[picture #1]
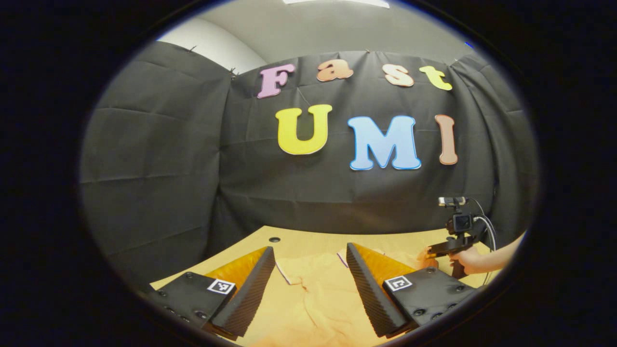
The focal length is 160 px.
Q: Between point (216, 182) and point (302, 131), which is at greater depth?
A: point (216, 182)
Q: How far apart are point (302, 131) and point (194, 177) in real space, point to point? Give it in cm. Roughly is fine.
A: about 81 centimetres
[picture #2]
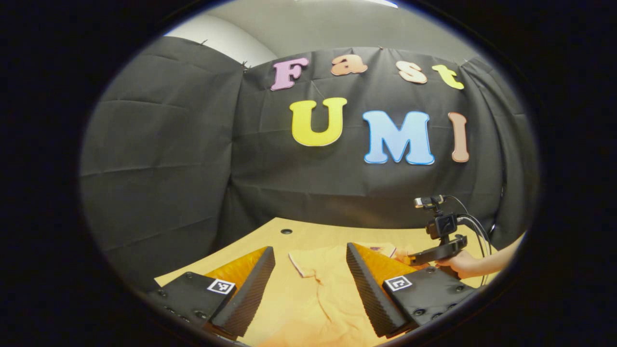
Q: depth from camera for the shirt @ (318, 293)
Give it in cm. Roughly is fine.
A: about 31 centimetres
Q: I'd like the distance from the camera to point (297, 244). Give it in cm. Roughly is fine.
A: about 61 centimetres
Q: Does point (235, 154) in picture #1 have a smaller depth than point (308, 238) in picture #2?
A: no
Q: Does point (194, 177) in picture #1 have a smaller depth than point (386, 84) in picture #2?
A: no
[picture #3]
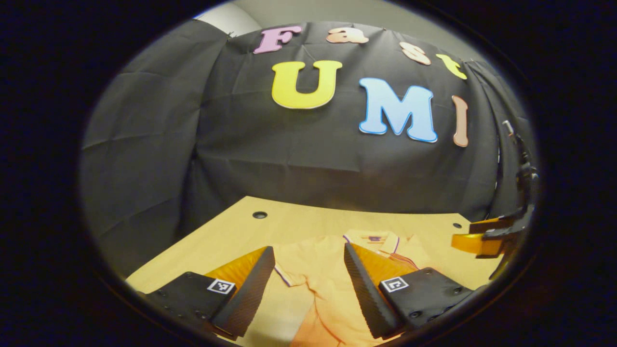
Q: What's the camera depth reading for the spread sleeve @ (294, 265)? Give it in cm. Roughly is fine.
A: about 32 centimetres
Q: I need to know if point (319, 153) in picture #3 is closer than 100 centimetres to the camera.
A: yes
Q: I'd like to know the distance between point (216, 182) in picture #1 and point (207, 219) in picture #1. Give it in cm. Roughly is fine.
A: about 33 centimetres
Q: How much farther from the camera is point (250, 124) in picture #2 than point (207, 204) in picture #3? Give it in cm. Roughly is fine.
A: 18 centimetres
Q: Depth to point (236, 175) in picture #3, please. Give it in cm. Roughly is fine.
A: about 78 centimetres
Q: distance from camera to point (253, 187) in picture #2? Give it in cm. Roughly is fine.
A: about 104 centimetres
